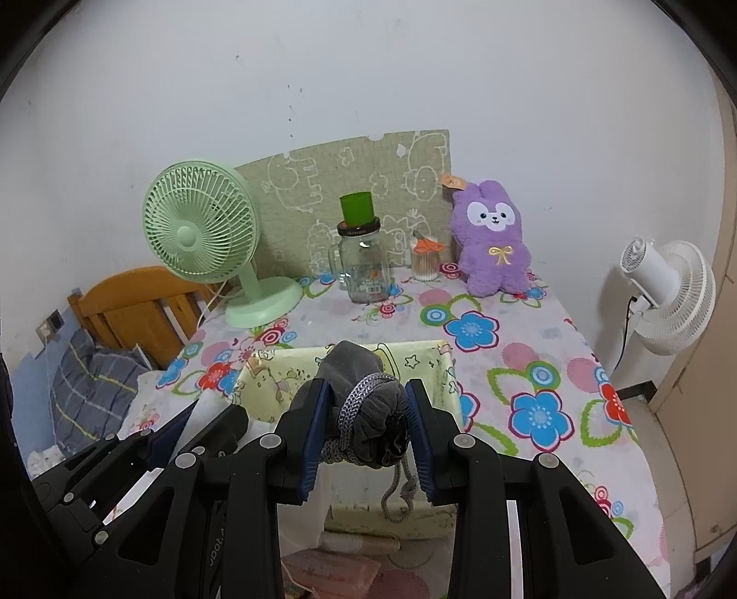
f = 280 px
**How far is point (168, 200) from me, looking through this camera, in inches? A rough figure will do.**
approx. 13 in

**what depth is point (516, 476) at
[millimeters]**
approx. 64 mm

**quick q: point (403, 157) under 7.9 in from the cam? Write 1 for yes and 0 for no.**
0

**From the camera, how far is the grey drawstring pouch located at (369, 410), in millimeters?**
approx. 106 mm

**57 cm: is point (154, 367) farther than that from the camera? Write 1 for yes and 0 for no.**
1

